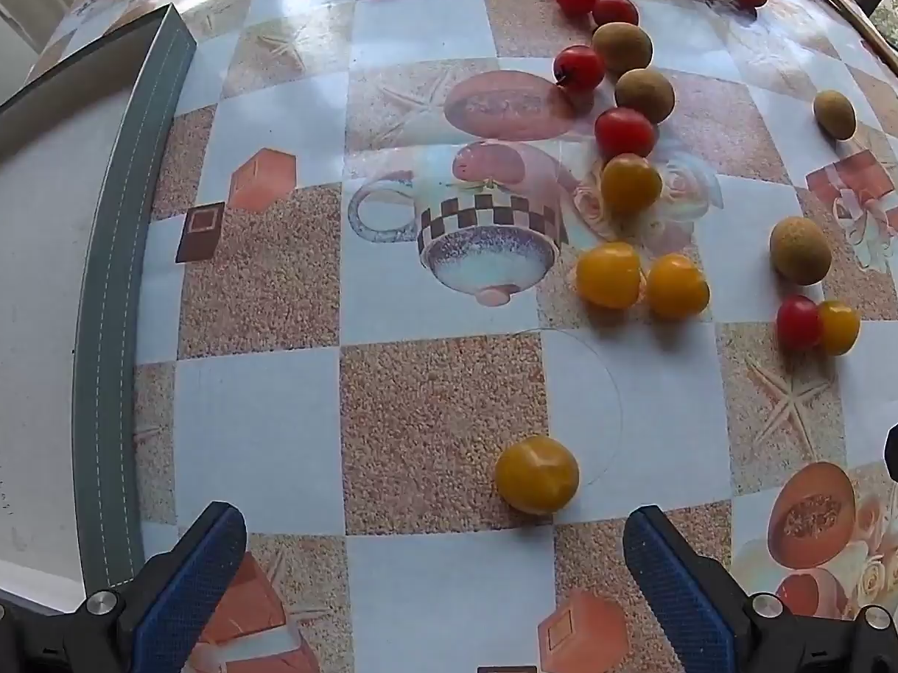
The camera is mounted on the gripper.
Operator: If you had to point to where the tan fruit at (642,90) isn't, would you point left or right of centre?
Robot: left
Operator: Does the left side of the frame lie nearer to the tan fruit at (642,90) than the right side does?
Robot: no
